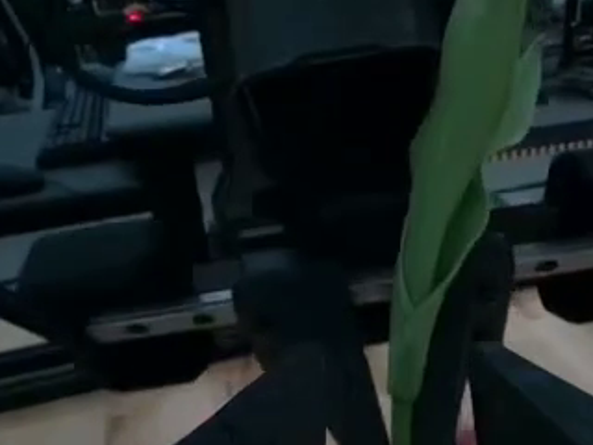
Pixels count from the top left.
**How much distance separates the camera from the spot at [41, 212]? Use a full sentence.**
Along the camera's viewing axis, the spot at [41, 212] is 86.2 centimeters out.

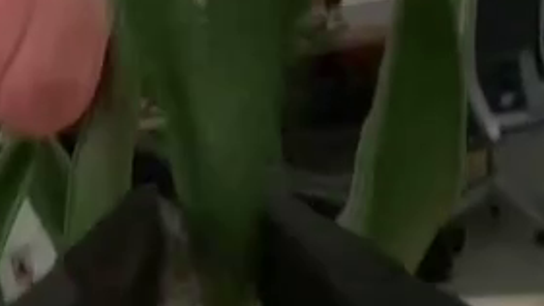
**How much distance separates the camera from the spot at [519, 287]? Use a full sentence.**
Along the camera's viewing axis, the spot at [519, 287] is 243.9 centimeters out.

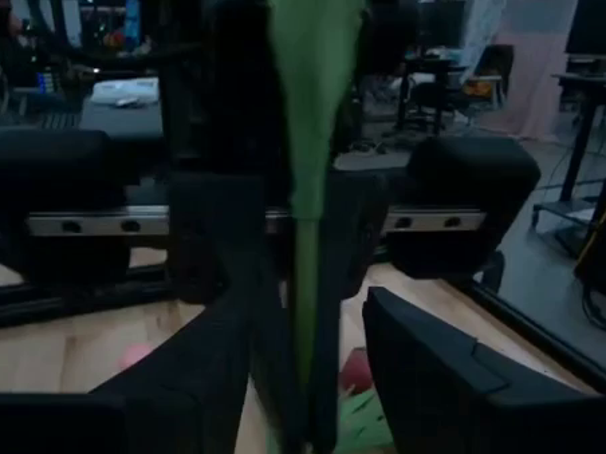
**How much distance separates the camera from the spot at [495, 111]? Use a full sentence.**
Along the camera's viewing axis, the spot at [495, 111] is 492.2 centimeters out.

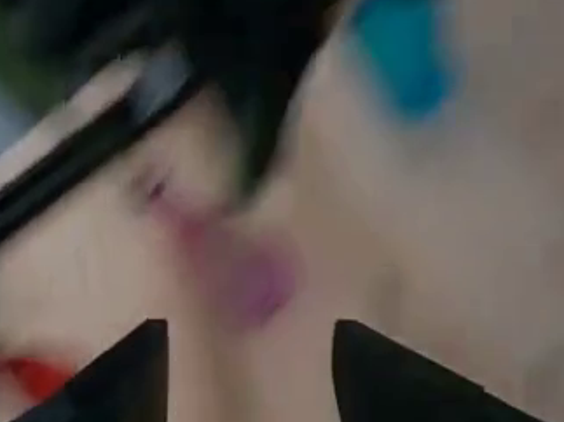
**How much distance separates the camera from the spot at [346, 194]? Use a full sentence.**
Along the camera's viewing axis, the spot at [346, 194] is 45.0 centimeters out.

